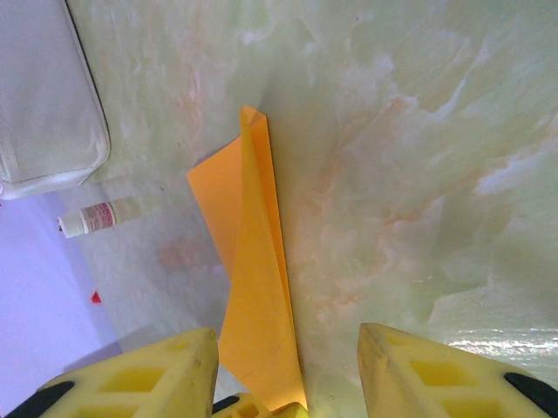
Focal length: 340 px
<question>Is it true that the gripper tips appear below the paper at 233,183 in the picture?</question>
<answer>yes</answer>
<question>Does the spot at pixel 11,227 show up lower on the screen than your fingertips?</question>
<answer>no</answer>
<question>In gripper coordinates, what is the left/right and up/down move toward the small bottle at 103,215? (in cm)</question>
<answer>left: 20.2, down: 9.2</answer>
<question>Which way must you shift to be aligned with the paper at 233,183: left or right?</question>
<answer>left</answer>
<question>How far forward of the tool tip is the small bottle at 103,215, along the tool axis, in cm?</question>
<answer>27.1</answer>
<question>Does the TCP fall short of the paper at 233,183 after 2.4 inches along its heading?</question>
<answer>yes</answer>
